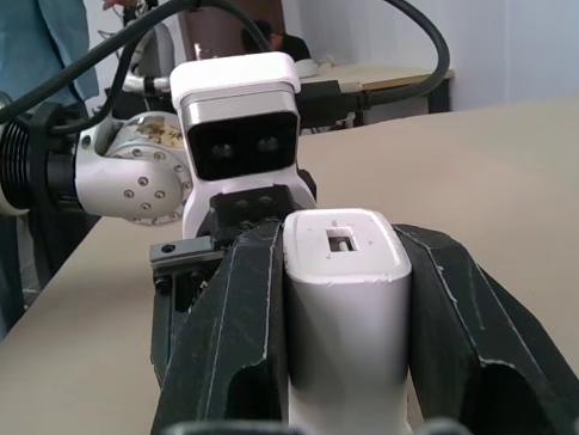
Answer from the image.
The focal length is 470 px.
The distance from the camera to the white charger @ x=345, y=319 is 3.0 inches.
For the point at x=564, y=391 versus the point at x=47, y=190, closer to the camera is the point at x=564, y=391.
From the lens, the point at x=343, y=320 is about 3.0 inches away.
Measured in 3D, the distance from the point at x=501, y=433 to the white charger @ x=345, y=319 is 1.1 inches.
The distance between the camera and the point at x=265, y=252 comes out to 3.0 inches.
